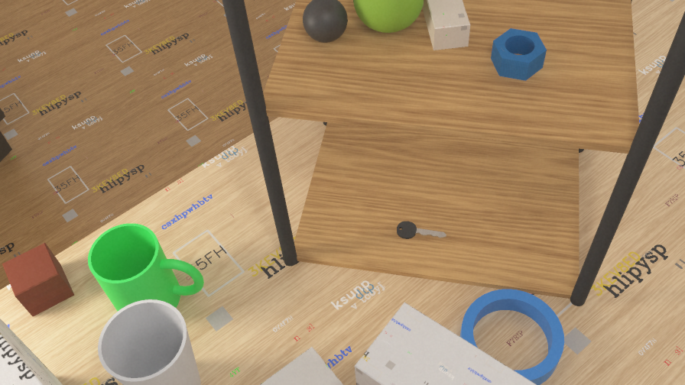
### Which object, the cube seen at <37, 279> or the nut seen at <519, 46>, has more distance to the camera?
cube

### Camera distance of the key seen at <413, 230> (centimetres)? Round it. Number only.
80

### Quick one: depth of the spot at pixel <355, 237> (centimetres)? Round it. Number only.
80

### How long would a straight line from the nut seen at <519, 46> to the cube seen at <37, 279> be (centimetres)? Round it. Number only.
53

